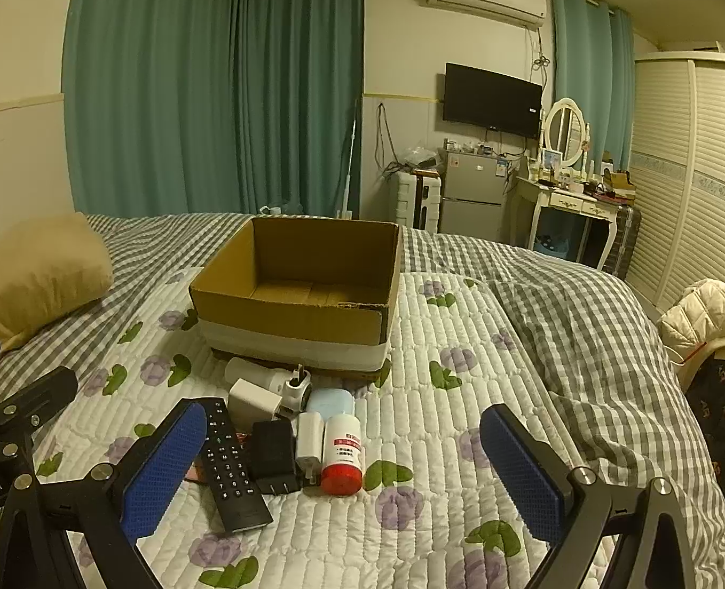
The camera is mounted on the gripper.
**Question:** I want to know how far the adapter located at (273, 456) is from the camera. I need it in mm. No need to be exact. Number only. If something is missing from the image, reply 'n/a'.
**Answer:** 239

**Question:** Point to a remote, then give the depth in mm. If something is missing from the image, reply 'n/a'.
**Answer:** (230, 470), 223 mm

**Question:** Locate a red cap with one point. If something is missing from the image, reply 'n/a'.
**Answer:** (342, 481)

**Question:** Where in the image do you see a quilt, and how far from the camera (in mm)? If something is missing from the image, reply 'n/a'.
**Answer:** (431, 536), 198 mm

